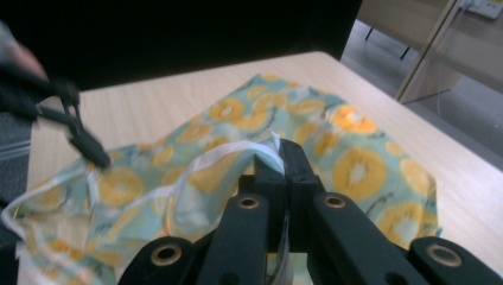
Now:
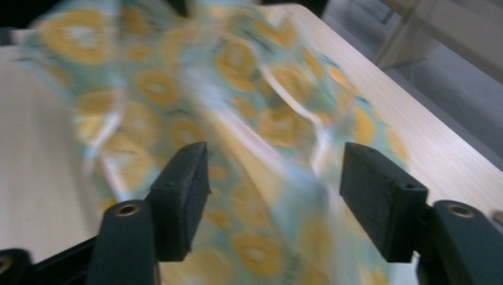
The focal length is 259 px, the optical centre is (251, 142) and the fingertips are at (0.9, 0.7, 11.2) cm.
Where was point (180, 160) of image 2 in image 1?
[259, 212]
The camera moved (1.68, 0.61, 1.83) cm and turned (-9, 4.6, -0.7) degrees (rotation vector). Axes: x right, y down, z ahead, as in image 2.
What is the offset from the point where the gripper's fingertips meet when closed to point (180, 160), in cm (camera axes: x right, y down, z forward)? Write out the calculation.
Match in image 1: (259, 212)
Lens distortion: small
With the camera's turn undone = (259, 212) rotated by (9, -4.6, 0.7) degrees = (238, 170)
Shift in x = 238 - 180 = 58 px
Pixels from centre = 238 - 251 = -13 px
Depth = (focal length * move right - pixels from centre * move ahead) / shift = (259 * 1.68 - (-13) * 1.83) / 58 = (435.12 - (-23.79)) / 58 = 458.91 / 58 = 7.9 cm
Right of the camera = (x - centre x) * depth / focal length = (180 - 251) * 7.9 / 259 = -2.2 cm
Down from the camera = (y - centre y) * depth / focal length = (160 - 142) * 7.9 / 259 = 0.5 cm
From the fingertips = (right, down, depth) - fingertips = (-2.2, 0.5, 7.9) - (0.9, 0.7, 11.2) = (-3.1, -0.2, -3.3) cm
If I closed now, would that point be between the fingertips? maybe
